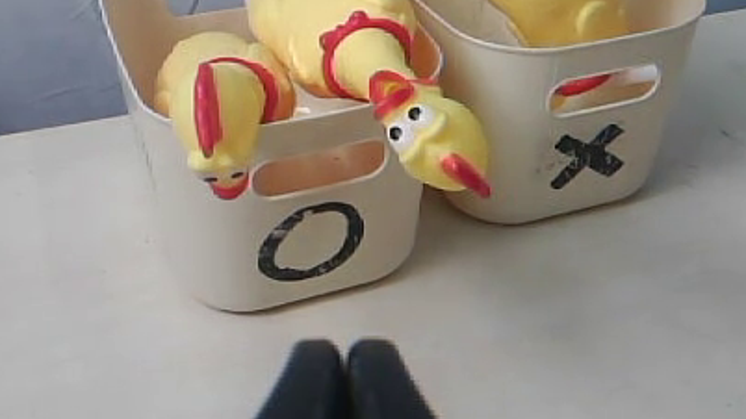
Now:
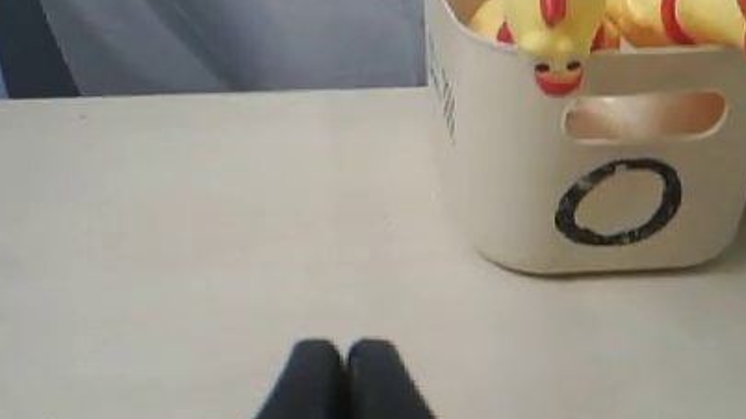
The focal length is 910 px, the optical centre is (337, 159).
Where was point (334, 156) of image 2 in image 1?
[45, 210]
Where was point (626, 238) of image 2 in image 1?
[322, 268]
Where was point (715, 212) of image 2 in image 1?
[394, 231]
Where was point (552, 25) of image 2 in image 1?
[210, 151]
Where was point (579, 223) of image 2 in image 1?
[280, 264]
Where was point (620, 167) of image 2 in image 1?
[307, 213]
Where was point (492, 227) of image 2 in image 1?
[203, 277]
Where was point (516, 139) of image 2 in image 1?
[210, 204]
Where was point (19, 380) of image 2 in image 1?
out of view
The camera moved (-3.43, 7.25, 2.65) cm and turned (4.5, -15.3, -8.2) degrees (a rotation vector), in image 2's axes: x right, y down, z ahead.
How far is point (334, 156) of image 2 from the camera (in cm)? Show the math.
Same point in image 1: (45, 210)
Lens distortion: small
Without the rotation = (45, 210) rotated by (-4.5, 15.3, 8.2) degrees = (287, 255)
Parallax in y = 255 − 156 = 99 px
Pixels from centre = 255 − 159 = 96 px
Depth = (focal length × move down − pixels from centre × move ahead) / parallax = (910 × 7.25 − 96 × 2.65) / 99 = (6597.5 − 254.4) / 99 = 6343.1 / 99 = 64.1 cm
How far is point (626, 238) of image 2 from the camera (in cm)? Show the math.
Same point in image 1: (322, 268)
Lens distortion: small
Without the rotation = (322, 268) rotated by (-4.5, 15.3, 8.2) degrees = (549, 360)
Parallax in y = 360 − 238 = 122 px
Pixels from centre = 360 − 159 = 201 px
Depth = (focal length × move down − pixels from centre × move ahead) / parallax = (910 × 7.25 − 201 × 2.65) / 122 = (6597.5 − 532.65) / 122 = 6064.85 / 122 = 49.7 cm
